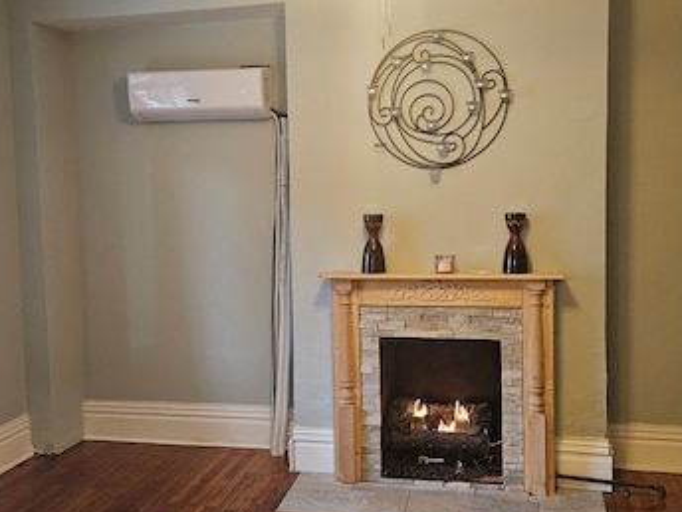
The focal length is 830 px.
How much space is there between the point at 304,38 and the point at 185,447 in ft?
6.89

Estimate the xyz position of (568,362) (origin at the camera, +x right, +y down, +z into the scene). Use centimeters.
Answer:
(96, 45, 354)

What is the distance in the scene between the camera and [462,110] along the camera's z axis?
3499 millimetres

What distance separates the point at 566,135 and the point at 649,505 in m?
1.53

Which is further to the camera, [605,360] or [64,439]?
[64,439]

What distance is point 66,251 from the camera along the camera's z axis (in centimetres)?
419

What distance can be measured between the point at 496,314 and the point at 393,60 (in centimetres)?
115

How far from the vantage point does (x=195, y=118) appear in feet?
13.3

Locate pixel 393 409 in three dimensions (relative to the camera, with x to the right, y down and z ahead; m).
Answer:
(0.23, 0.69, 3.72)

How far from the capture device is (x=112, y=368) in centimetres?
432

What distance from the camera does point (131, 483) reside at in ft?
12.1

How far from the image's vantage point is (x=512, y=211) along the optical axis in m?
3.49

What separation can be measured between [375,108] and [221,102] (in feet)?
2.62

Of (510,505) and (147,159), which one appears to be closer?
(510,505)

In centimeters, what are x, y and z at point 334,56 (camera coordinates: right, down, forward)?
(-3, -86, 359)

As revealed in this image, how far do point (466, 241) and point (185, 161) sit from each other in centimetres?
150

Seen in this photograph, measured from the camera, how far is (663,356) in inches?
146

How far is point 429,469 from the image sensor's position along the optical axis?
142 inches

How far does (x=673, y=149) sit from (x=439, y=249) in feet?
3.59

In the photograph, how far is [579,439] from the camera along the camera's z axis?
355 centimetres

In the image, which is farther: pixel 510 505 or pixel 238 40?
pixel 238 40
